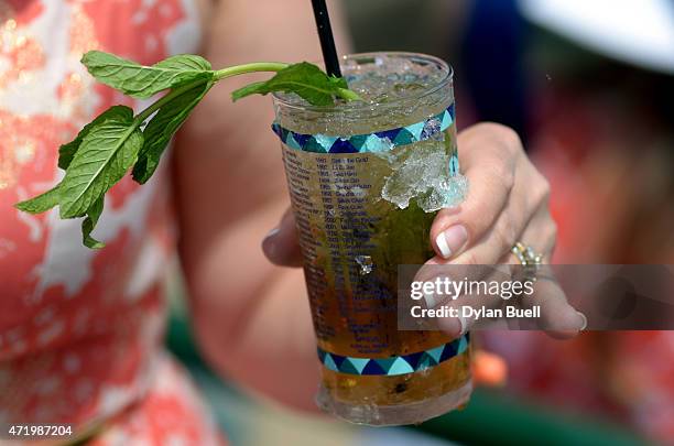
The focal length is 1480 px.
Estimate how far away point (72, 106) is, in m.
0.663
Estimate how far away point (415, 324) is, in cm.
56.0
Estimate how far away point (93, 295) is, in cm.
70.5
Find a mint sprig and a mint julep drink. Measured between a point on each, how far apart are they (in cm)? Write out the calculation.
Mint sprig: at (154, 123), depth ~ 52.4 cm
Mint julep drink: at (376, 231), depth ~ 54.4 cm
Difference in the image plane ~ 8.8 cm
Depth difference = 54.4 - 52.4 = 2.0 cm
Straight-line distance = sqrt(difference in the image plane**2 + depth difference**2) = sqrt(8.8**2 + 2.0**2) = 9.0 cm
